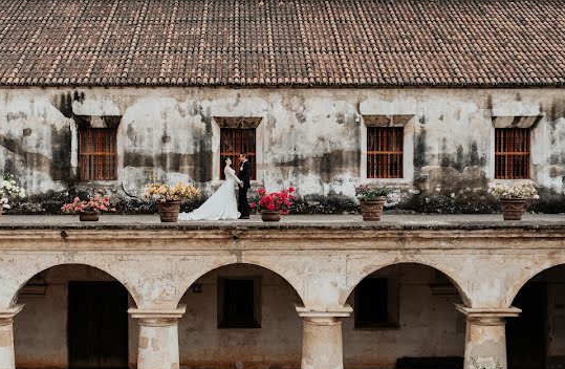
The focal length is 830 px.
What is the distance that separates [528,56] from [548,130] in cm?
210

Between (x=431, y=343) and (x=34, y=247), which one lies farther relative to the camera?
(x=431, y=343)

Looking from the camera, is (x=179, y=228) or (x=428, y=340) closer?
(x=179, y=228)

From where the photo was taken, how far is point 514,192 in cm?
1867

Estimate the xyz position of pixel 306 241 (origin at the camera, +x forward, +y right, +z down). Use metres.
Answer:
(17.48, 0.50, 1.20)

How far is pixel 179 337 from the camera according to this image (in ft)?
69.1

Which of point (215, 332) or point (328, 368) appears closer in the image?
point (328, 368)

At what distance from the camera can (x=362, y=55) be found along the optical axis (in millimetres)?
21014

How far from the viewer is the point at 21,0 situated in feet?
77.0

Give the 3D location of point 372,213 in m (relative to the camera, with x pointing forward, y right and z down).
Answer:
(18.13, 1.94, 0.62)

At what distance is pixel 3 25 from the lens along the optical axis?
21904 mm

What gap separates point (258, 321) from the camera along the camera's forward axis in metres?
21.3

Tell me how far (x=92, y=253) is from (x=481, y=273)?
8226mm

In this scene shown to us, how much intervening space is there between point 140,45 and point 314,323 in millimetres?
8494

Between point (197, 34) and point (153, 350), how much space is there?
339 inches

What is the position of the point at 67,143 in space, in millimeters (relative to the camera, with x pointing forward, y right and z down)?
(19788, -5161, -996)

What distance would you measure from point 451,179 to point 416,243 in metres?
3.28

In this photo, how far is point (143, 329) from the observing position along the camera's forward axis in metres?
17.6

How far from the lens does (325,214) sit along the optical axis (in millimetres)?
20030

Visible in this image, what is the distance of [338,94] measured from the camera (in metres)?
20.0

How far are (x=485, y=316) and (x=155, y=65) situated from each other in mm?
9613
